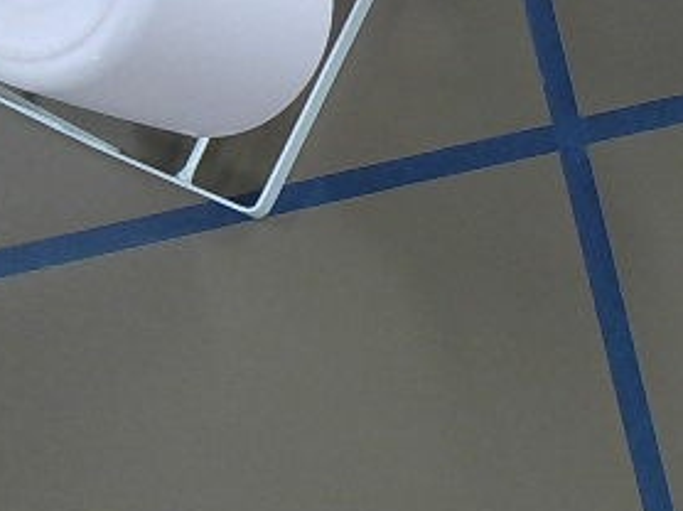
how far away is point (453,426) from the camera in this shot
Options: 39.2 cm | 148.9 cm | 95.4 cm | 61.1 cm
39.2 cm

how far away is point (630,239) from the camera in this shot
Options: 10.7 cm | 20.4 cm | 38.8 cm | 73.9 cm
38.8 cm

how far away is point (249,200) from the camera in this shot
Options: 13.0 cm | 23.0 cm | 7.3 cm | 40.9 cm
40.9 cm

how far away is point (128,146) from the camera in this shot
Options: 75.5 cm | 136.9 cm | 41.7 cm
41.7 cm

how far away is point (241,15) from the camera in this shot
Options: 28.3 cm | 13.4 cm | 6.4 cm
28.3 cm

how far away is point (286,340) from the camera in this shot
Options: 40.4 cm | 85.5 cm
40.4 cm

